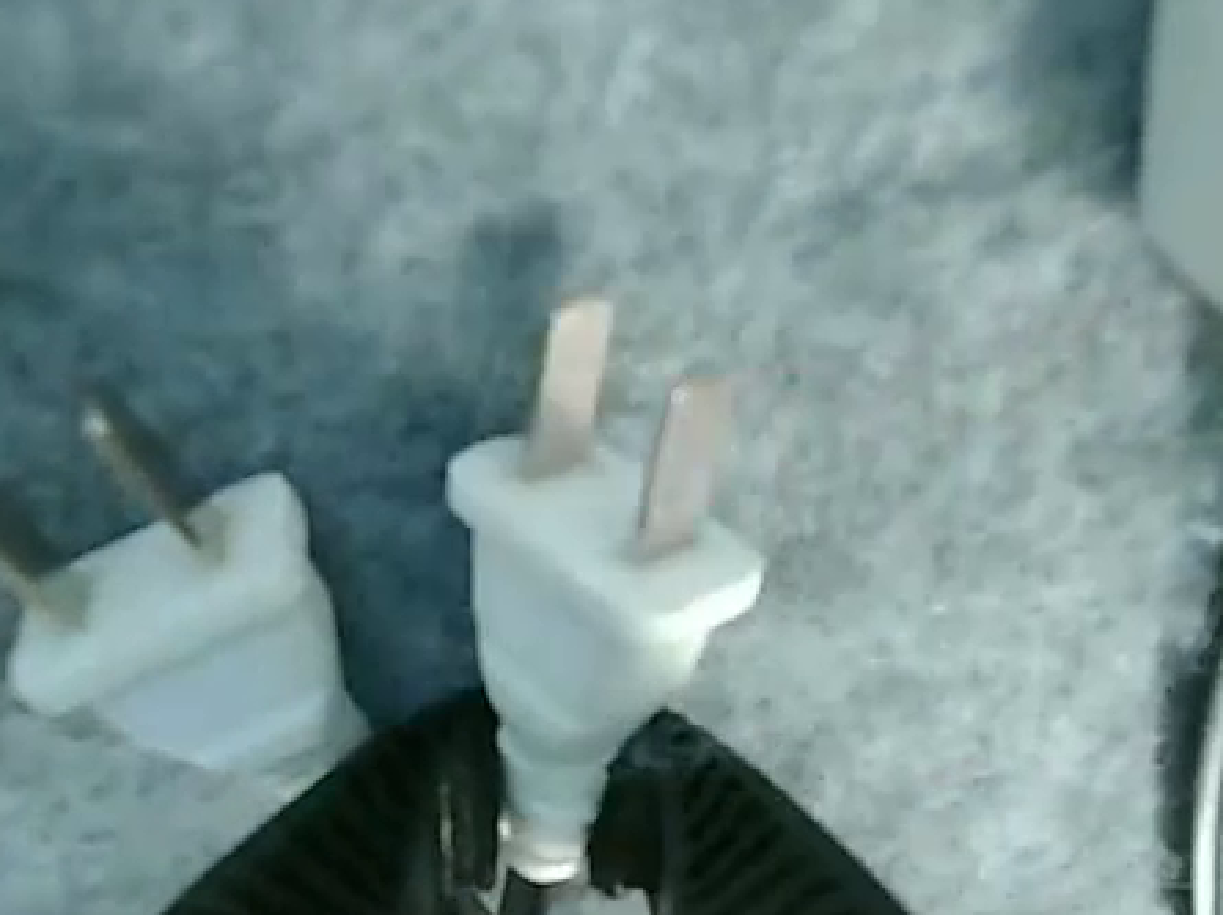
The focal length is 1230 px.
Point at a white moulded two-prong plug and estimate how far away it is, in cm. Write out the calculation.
Location: (188, 630)
Edge pixels: (8, 677), (306, 540)
Apparent size = √((306 - 8)² + (677 - 540)²) = 328 px
Physical size ≈ 2.6 cm
Distance = focal length · physical size / apparent size = 1230 · 2.6 / 328 = 9.8 cm
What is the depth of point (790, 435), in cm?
10.6
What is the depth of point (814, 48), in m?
0.089
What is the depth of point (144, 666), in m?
0.099
